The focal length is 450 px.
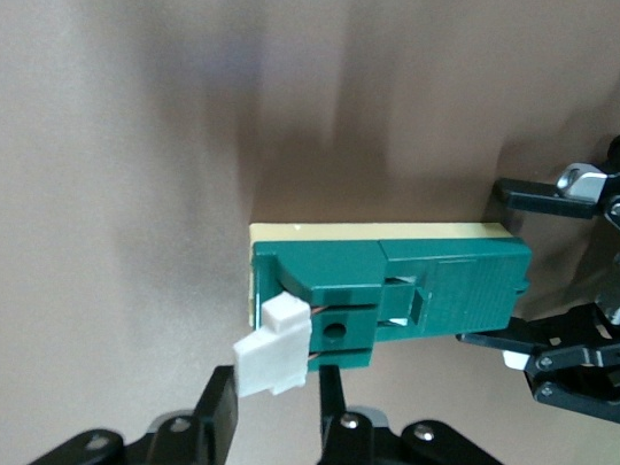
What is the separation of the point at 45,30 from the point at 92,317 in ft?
0.389

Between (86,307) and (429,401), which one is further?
(429,401)

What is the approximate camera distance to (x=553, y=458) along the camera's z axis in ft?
1.075

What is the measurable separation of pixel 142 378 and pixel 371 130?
16.3 centimetres

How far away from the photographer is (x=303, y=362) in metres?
0.157

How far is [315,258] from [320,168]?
1.60 inches

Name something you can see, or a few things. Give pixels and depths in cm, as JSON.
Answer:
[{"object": "small white block", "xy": [269, 353], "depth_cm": 14.6}]

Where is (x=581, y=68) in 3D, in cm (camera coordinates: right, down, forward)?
(11.3, -6.8, 17.9)

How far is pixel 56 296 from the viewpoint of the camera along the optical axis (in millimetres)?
193

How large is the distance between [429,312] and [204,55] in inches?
5.29

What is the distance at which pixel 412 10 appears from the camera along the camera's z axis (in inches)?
6.25

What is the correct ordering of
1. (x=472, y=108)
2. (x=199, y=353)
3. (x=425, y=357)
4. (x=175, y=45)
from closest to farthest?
(x=175, y=45) → (x=472, y=108) → (x=199, y=353) → (x=425, y=357)

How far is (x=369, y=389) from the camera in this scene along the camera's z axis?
0.836ft

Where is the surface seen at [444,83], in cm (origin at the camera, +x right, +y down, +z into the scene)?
(5.4, -5.9, 17.3)

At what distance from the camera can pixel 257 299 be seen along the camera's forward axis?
0.172 metres

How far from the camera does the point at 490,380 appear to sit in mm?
269

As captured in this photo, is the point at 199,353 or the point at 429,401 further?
the point at 429,401

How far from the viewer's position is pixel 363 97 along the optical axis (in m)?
0.171
